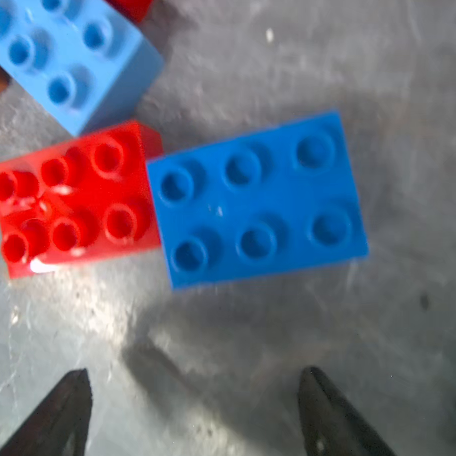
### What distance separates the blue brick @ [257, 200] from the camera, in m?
~0.082 m

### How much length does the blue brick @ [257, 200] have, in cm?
~4.8 cm

